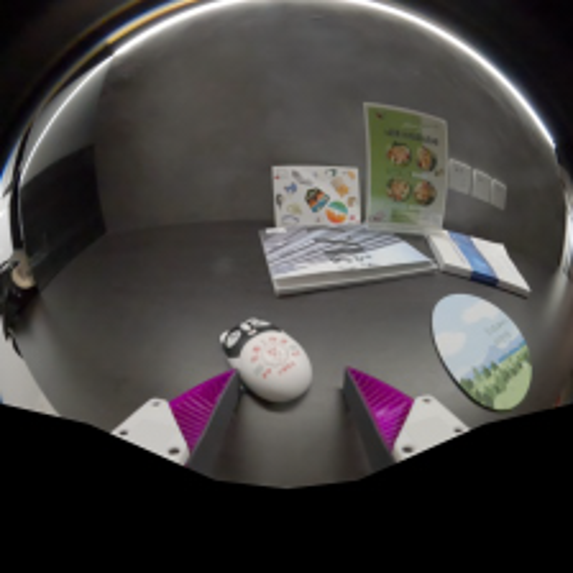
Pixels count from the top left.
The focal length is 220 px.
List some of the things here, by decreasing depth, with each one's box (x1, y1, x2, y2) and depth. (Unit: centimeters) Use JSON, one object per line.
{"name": "white book", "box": [271, 166, 361, 228], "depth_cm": 49.6}
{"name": "white book", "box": [261, 225, 437, 297], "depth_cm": 36.9}
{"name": "white computer mouse", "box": [220, 317, 312, 402], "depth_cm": 17.6}

